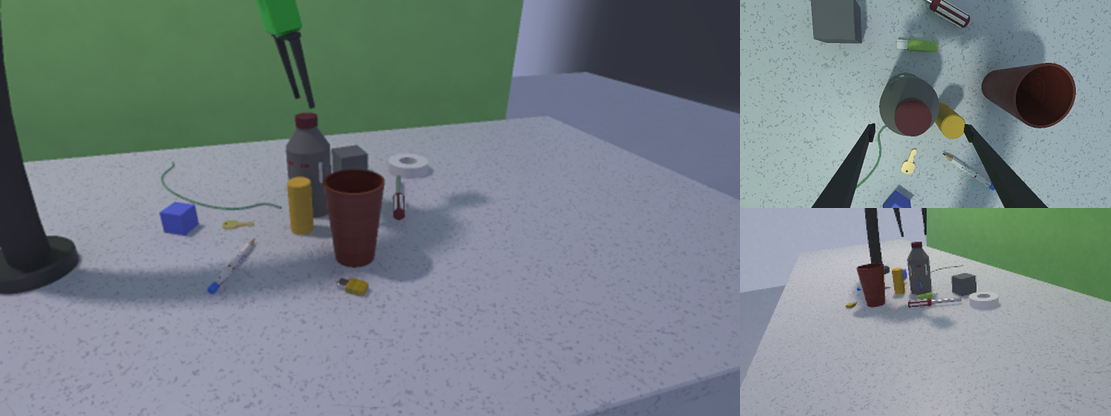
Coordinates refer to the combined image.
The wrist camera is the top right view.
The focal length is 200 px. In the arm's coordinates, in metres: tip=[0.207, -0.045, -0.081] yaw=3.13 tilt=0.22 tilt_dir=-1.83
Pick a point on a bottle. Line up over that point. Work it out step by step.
Bottle: pixel (911, 108)
Where the gripper would land: (917, 120)
Offset right in the picture ~ -0.005 m
Offset up in the picture ~ 0.010 m
Picture right, in the arm's axes = (cos(yaw), sin(yaw)) = (cos(3.13), sin(3.13)) = (-1.000, 0.012)
Picture up, in the arm's axes = (-sin(yaw), cos(yaw)) = (-0.012, -1.000)
Move = offset right * picture right + offset up * picture up = -0.005 * (-1.000, 0.012) + 0.010 * (-0.012, -1.000) = (0.005, -0.010) m
Target = tip + move = (0.207, -0.045) + (0.005, -0.010) = (0.212, -0.055) m
Length of the move = sqrt(0.005**2 + (-0.010)**2) = 0.011 m
Lined up before moving (within 0.02 m)? 0.011 < 0.02, so yes
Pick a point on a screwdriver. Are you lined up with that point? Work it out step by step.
Screwdriver: pixel (934, 3)
Where the gripper would land: (917, 120)
Offset right in the picture ~ 0.033 m
Offset up in the picture ~ 0.121 m
Picture right, in the arm's axes = (cos(yaw), sin(yaw)) = (cos(3.13), sin(3.13)) = (-1.000, 0.012)
Picture up, in the arm's axes = (-sin(yaw), cos(yaw)) = (-0.012, -1.000)
Move = offset right * picture right + offset up * picture up = 0.033 * (-1.000, 0.012) + 0.121 * (-0.012, -1.000) = (-0.034, -0.121) m
Target = tip + move = (0.207, -0.045) + (-0.034, -0.121) = (0.173, -0.166) m
Length of the move = sqrt((-0.034)**2 + (-0.121)**2) = 0.126 m
Lined up (within 0.02 m)? 0.126 >= 0.02, so no
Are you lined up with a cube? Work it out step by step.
Cube: pixel (836, 19)
Where the gripper would land: (917, 120)
Offset right in the picture ~ -0.084 m
Offset up in the picture ~ 0.093 m
Picture right, in the arm's axes = (cos(yaw), sin(yaw)) = (cos(3.13), sin(3.13)) = (-1.000, 0.012)
Picture up, in the arm's axes = (-sin(yaw), cos(yaw)) = (-0.012, -1.000)
Move = offset right * picture right + offset up * picture up = -0.084 * (-1.000, 0.012) + 0.093 * (-0.012, -1.000) = (0.083, -0.094) m
Target = tip + move = (0.207, -0.045) + (0.083, -0.094) = (0.290, -0.139) m
Length of the move = sqrt(0.083**2 + (-0.094)**2) = 0.125 m
Lined up (within 0.02 m)? 0.125 >= 0.02, so no
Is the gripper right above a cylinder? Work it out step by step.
Cylinder: pixel (950, 122)
Where the gripper would land: (917, 120)
Offset right in the picture ~ 0.046 m
Offset up in the picture ~ -0.022 m
Picture right, in the arm's axes = (cos(yaw), sin(yaw)) = (cos(3.13), sin(3.13)) = (-1.000, 0.012)
Picture up, in the arm's axes = (-sin(yaw), cos(yaw)) = (-0.012, -1.000)
Move = offset right * picture right + offset up * picture up = 0.046 * (-1.000, 0.012) + (-0.022) * (-0.012, -1.000) = (-0.046, 0.023) m
Target = tip + move = (0.207, -0.045) + (-0.046, 0.023) = (0.161, -0.022) m
Length of the move = sqrt((-0.046)**2 + 0.023**2) = 0.051 m
Lined up (within 0.02 m)? 0.051 >= 0.02, so no
